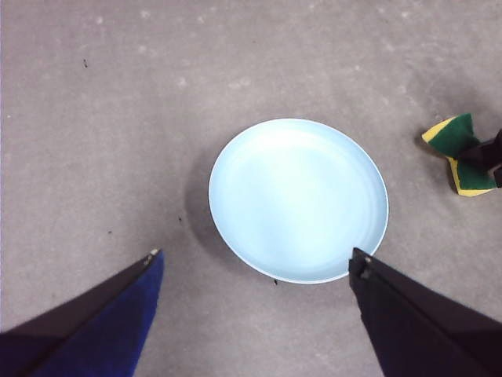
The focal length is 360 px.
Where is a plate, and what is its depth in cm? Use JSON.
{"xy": [298, 200], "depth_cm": 41.6}
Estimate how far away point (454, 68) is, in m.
0.552
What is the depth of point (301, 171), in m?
0.434
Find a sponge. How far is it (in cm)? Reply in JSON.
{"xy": [455, 150], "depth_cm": 45.1}
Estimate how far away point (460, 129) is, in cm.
44.7
